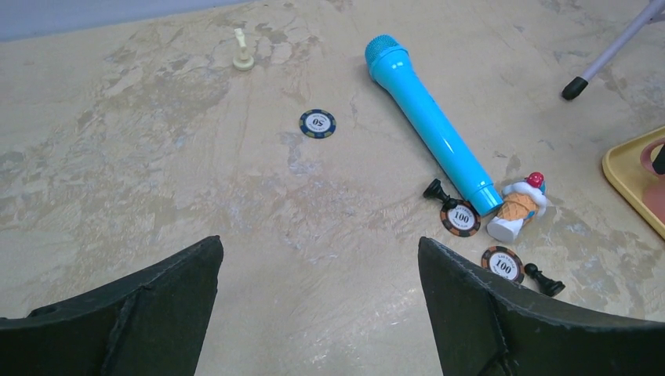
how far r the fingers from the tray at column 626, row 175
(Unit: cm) 41.5cm
